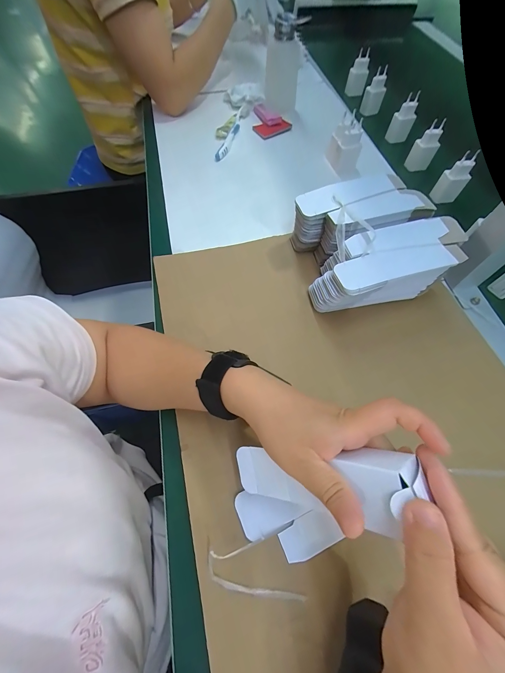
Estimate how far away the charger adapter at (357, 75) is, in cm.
64.0
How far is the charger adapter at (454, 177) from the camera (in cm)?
46.0
